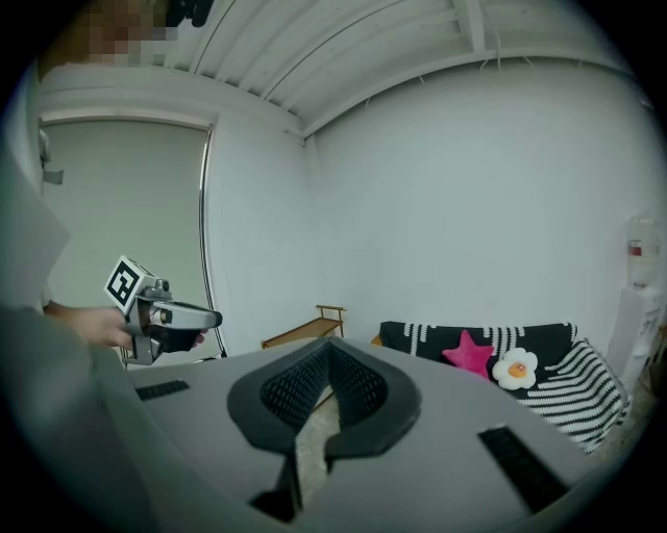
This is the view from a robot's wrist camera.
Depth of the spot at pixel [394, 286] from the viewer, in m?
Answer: 1.24 m
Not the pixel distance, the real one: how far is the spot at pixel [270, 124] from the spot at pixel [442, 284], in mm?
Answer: 2224 mm
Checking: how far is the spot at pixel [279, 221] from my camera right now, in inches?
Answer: 54 in
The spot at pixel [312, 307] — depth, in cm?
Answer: 156 cm
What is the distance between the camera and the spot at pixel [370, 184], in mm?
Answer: 1286 mm
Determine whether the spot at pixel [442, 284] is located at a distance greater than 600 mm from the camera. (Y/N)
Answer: Y
